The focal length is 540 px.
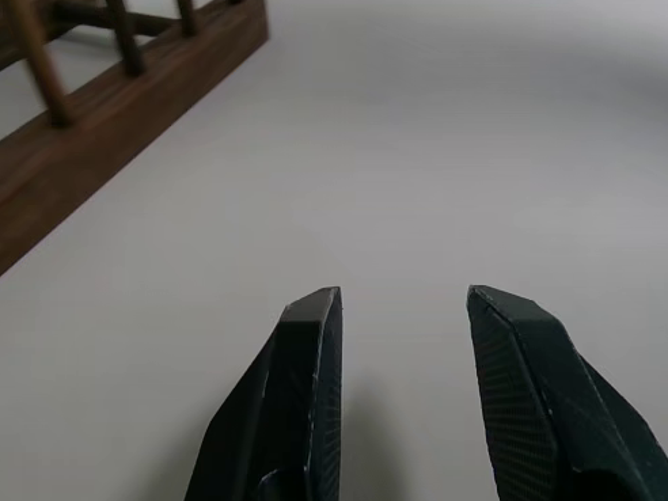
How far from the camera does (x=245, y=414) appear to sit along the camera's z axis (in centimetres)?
6.7

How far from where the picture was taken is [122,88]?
195mm

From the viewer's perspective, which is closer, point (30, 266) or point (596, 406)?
point (596, 406)

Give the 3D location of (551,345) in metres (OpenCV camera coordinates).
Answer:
(0.029, 0.013, 0.070)

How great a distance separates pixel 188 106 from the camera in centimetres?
21.9

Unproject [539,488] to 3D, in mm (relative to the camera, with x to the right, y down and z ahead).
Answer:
(24, 28, 62)

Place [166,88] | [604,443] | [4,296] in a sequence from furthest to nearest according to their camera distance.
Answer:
1. [166,88]
2. [4,296]
3. [604,443]

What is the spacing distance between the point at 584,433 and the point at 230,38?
0.223 m

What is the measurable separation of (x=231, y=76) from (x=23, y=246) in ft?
0.384

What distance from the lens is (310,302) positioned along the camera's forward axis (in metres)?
0.088

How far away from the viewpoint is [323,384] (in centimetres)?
7.2

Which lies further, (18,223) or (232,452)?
(18,223)

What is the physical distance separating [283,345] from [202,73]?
0.179m

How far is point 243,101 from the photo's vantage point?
22.3 centimetres

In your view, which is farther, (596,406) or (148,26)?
(148,26)

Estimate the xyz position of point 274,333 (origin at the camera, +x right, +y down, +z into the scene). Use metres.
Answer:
(-0.008, 0.012, 0.078)

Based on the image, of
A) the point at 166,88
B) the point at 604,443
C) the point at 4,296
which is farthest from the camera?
the point at 166,88

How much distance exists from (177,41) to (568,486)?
219mm

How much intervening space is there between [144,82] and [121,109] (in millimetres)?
18

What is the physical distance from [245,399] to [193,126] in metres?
0.162

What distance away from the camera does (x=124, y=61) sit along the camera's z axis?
199mm

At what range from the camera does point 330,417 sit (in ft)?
0.239

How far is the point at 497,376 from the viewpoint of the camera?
0.260 feet
